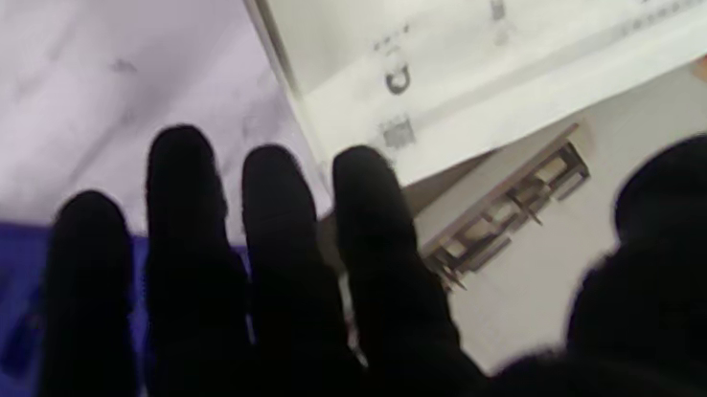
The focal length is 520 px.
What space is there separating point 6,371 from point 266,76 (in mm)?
144

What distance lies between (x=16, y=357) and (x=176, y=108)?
0.335ft

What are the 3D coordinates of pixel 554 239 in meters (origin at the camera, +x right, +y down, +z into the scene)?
(0.207, 0.044, 0.580)

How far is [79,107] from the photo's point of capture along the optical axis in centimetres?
16.2

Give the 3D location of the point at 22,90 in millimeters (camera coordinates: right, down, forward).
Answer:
(-98, -32, 143)

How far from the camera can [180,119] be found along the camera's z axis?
7.86 inches

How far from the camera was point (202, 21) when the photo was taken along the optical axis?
17.2 centimetres

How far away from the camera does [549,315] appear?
55.8 centimetres

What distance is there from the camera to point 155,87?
17.9 centimetres

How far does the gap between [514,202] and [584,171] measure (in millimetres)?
75

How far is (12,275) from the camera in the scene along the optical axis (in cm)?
16.0

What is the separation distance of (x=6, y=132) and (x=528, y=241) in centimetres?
53.0

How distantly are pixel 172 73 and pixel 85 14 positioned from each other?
0.041 meters

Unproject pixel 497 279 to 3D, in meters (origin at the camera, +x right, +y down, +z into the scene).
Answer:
(0.152, 0.088, 0.586)

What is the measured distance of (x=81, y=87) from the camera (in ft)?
0.515

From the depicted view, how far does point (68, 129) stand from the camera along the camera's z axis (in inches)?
6.50

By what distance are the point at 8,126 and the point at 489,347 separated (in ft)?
1.683

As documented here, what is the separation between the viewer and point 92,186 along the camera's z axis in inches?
7.55
